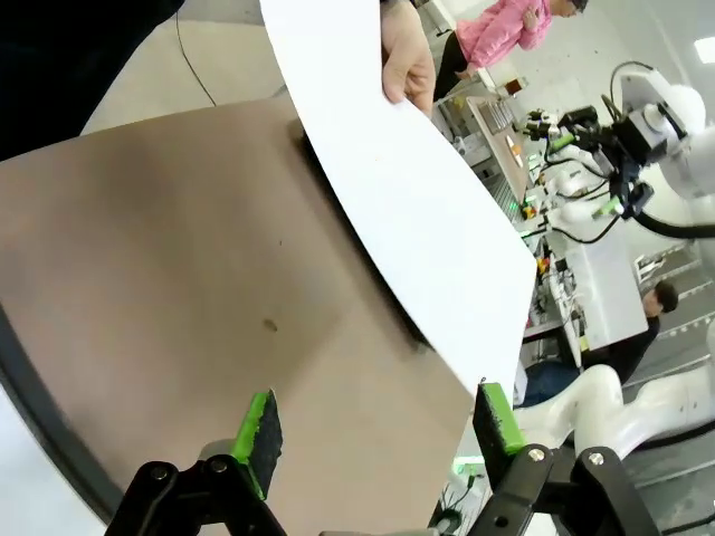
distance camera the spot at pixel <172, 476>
~92 mm
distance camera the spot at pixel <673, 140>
~381 mm
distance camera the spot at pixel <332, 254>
~510 mm
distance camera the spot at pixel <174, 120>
~366 mm
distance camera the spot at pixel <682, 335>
~3557 mm
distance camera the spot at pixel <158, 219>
~322 mm
